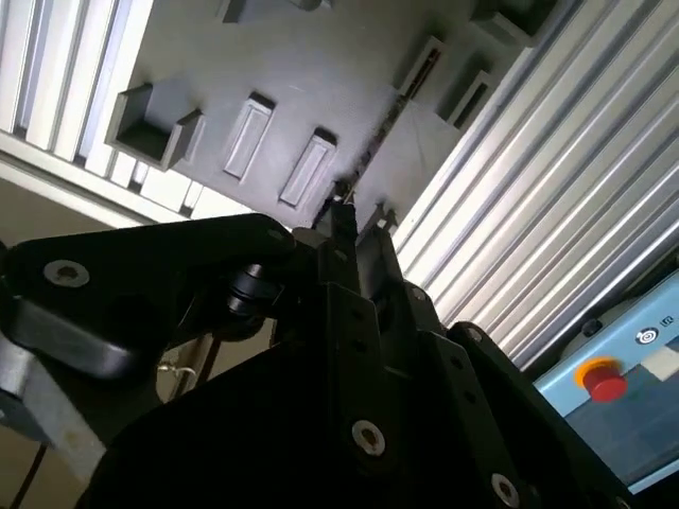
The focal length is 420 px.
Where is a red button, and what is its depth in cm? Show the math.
Position in the image: (605, 375)
Edges: (595, 366), (615, 399)
Apparent size = √((615 − 595)² + (399 − 366)²) = 39 px
Real size ≈ 3.0 cm
Depth = focal length × real size / apparent size = 420 × 3.0 / 39 = 32.3 cm
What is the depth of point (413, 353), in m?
0.097
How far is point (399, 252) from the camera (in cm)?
33.9
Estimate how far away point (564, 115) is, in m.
0.286
